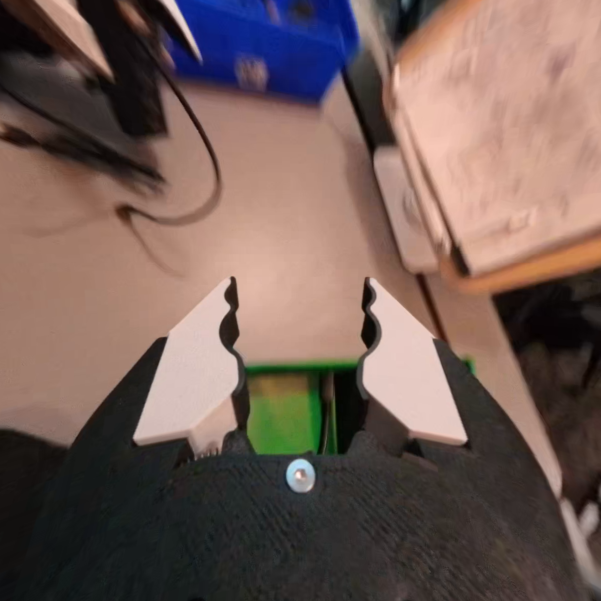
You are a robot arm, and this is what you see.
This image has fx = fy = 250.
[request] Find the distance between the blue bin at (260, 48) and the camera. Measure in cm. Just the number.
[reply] 33.4
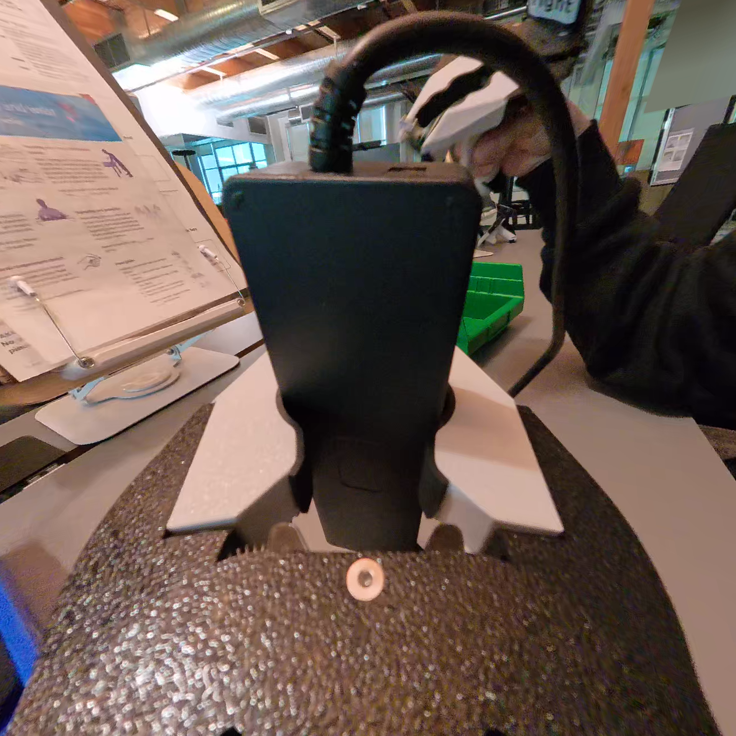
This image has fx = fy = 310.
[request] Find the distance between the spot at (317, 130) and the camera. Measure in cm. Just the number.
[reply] 5.4
